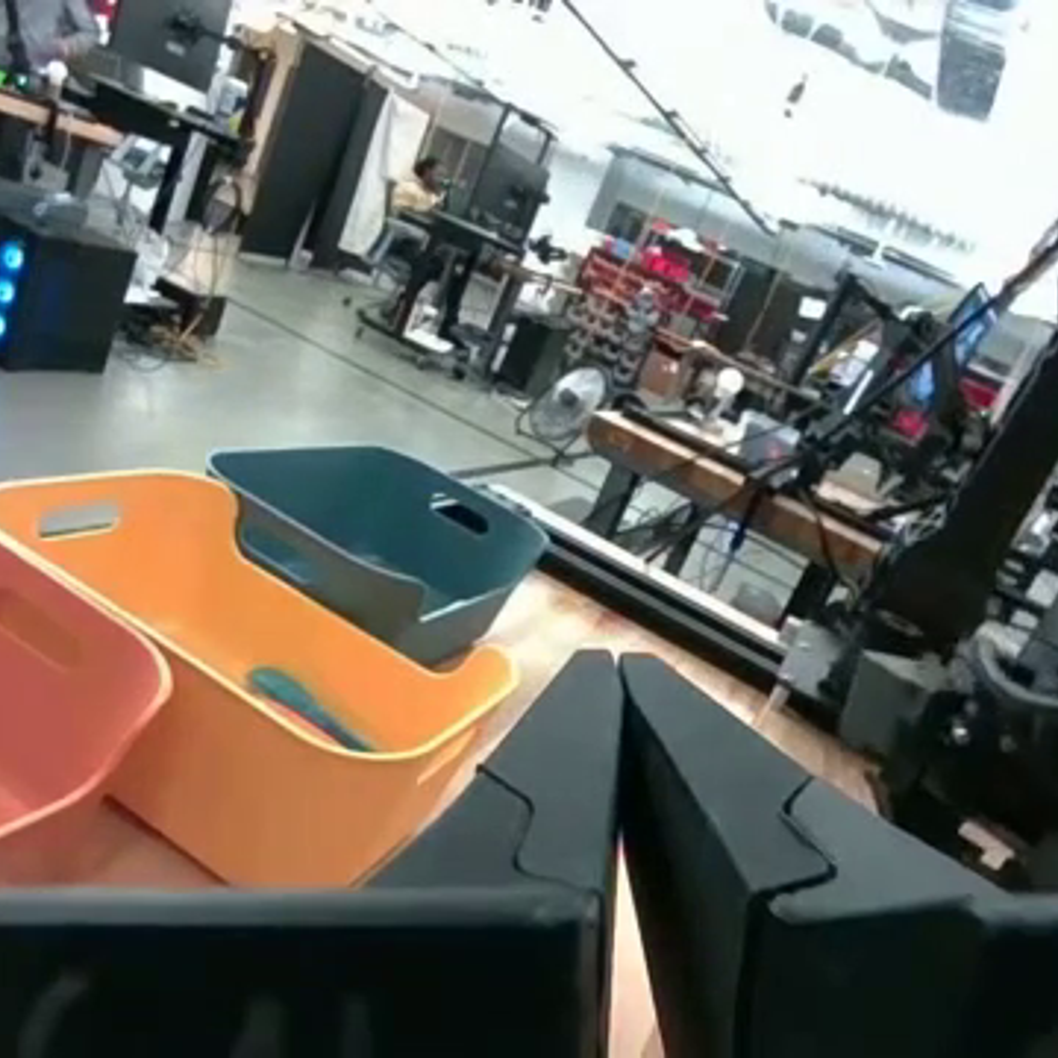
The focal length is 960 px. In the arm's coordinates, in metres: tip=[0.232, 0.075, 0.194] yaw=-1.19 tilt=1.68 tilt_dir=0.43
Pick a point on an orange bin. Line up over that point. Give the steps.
Orange bin: pixel (289, 809)
Spot straight below the gripper: below the picture
Error right in the picture ≈ -0.041 m
Error up in the picture ≈ 0.181 m
Picture right, in the arm's axes = (cos(yaw), sin(yaw)) = (cos(-1.19), sin(-1.19)) = (0.372, -0.928)
Picture up, in the arm's axes = (-sin(yaw), cos(yaw)) = (0.928, 0.372)
Move = error right * picture right + error up * picture up = -0.041 * (0.372, -0.928) + 0.181 * (0.928, 0.372) = (0.153, 0.105) m
New position = tip + move = (0.232, 0.075) + (0.153, 0.105) = (0.385, 0.180) m
Length of the move = sqrt(0.153^2 + 0.105^2) = 0.186 m
Already lined up (within 0.02 m)? 0.186 >= 0.02, so no
